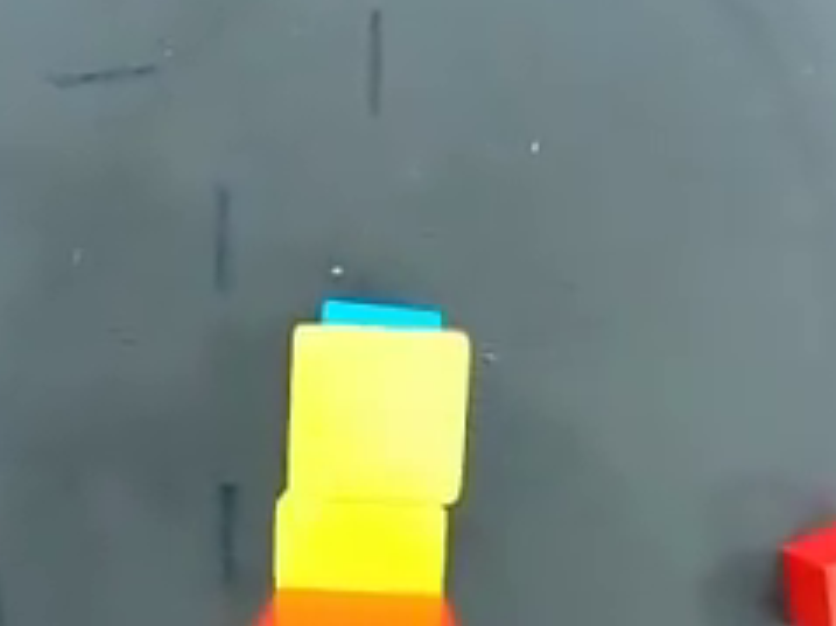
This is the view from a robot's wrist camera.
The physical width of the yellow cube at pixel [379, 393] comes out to 3 cm.
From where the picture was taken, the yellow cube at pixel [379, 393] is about 13 cm away.
